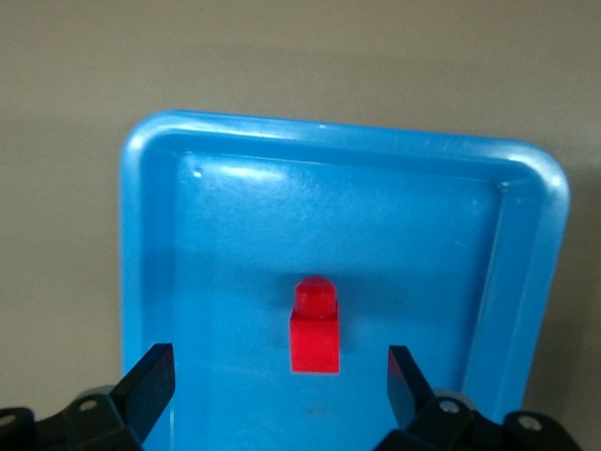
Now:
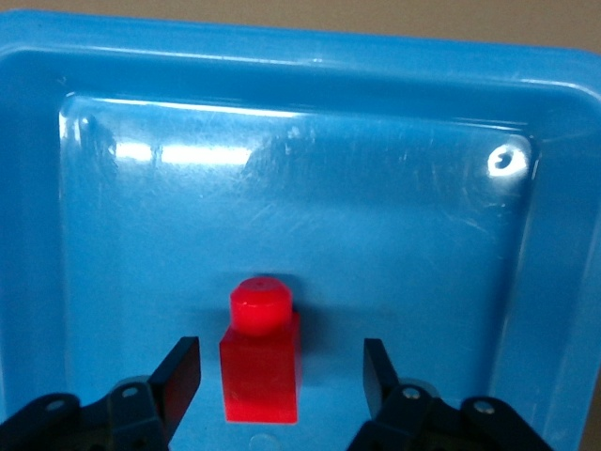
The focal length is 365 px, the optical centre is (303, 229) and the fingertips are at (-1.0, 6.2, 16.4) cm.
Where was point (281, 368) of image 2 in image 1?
[328, 339]
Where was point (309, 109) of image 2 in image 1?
[347, 166]
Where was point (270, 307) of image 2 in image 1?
[322, 298]
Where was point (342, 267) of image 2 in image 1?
[368, 271]
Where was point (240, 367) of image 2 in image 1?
[302, 337]
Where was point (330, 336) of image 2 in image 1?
[359, 317]
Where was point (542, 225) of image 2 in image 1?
[504, 245]
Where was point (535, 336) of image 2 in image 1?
[498, 319]
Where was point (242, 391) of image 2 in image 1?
[303, 352]
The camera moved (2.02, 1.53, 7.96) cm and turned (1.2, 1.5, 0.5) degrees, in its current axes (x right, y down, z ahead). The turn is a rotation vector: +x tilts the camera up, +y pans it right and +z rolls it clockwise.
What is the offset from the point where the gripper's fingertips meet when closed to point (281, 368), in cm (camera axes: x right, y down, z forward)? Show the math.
In image 1: (328, 339)
Lens distortion: small
Without the rotation = (328, 339) rotated by (-1.2, -1.5, -0.5) degrees = (320, 347)
Shift in x = 320 - 281 = 39 px
Pixels from centre = 320 - 303 = 17 px
Depth = (focal length * move right - pixels from centre * move ahead) / shift = (365 * 2.02 - 17 * 7.96) / 39 = (737.3 - 135.32) / 39 = 601.98 / 39 = 15.4 cm
Right of the camera = (x - centre x) * depth / focal length = (281 - 303) * 15.4 / 365 = -0.9 cm
Down from the camera = (y - centre y) * depth / focal length = (368 - 229) * 15.4 / 365 = 5.9 cm
From the fingertips = (right, down, depth) - fingertips = (-0.9, 5.9, 15.4) - (-1.0, 6.2, 16.4) = (0.1, -0.3, -1.0) cm
Between the fingers? yes
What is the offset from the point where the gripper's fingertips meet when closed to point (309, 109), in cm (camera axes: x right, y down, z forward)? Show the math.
In image 1: (347, 166)
Lens distortion: small
Without the rotation = (347, 166) rotated by (-1.2, -1.5, -0.5) degrees = (337, 174)
Shift in y = 174 - 109 = 65 px
Pixels from centre = 174 - 229 = -55 px
Depth = (focal length * move down - pixels from centre * move ahead) / shift = (365 * 1.53 - (-55) * 7.96) / 65 = (558.45 - (-437.8)) / 65 = 996.25 / 65 = 15.3 cm
Right of the camera = (x - centre x) * depth / focal length = (309 - 303) * 15.3 / 365 = 0.3 cm
Down from the camera = (y - centre y) * depth / focal length = (109 - 229) * 15.3 / 365 = -5.0 cm
From the fingertips = (right, down, depth) - fingertips = (0.3, -5.0, 15.3) - (-1.0, 6.2, 16.4) = (1.3, -11.2, -1.1) cm
Between the fingers? no
